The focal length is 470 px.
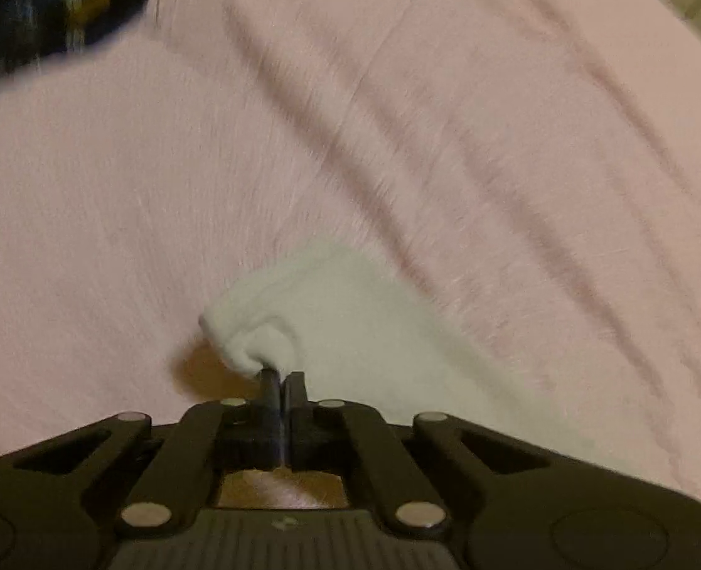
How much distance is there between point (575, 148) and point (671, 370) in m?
0.185

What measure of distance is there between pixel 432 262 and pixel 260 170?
0.347ft

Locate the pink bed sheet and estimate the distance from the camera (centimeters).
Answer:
(42, 243), 19.2 centimeters

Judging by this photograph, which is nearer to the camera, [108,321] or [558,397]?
[108,321]

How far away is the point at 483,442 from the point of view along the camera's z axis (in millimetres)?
90

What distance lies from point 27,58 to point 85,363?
21.0 centimetres

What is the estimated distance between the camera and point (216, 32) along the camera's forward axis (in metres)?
0.275

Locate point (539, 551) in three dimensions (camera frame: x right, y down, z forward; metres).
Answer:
(0.027, 0.036, 0.053)

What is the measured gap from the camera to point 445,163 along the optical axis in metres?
0.284

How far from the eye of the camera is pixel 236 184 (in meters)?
0.237

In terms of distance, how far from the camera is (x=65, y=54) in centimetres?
23.5

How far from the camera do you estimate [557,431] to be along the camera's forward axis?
236 mm

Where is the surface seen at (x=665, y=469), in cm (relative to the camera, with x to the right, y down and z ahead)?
(21.9, 12.3, 24.8)

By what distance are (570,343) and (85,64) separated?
1.140ft

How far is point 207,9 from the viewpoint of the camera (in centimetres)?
28.1

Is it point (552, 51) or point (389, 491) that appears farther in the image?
point (552, 51)

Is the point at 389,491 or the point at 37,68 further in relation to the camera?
the point at 37,68

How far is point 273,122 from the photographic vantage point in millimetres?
259
